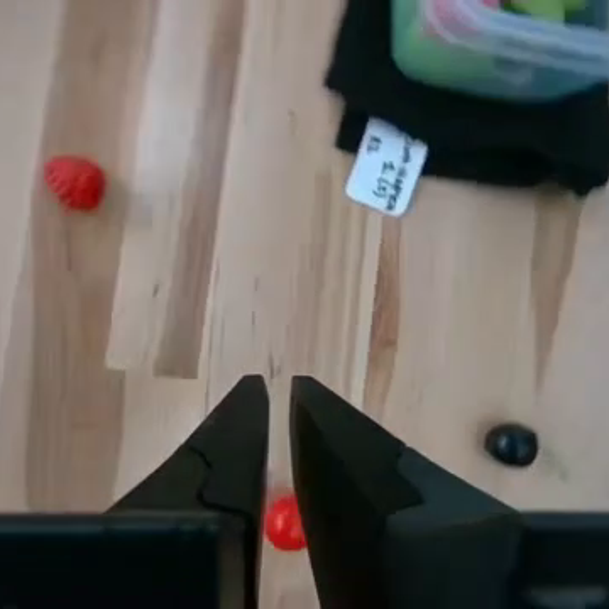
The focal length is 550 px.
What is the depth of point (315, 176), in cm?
28.8
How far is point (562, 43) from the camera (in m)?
0.22
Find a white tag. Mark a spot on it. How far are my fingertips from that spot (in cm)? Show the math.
Where the fingertips would meet: at (288, 405), depth ≈ 11.0 cm
White tag: at (386, 170), depth ≈ 29.1 cm
Forward = object depth - fingertip depth = 29.1 - 11.0 = 18.1 cm
Right of the fingertips ≈ 6.9 cm
Down from the fingertips ≈ -9.3 cm
Total distance = √(forward² + right² + down²) = √(18.1² + 6.9² + (-9.3)²) = 21.5 cm
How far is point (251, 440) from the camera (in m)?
0.08
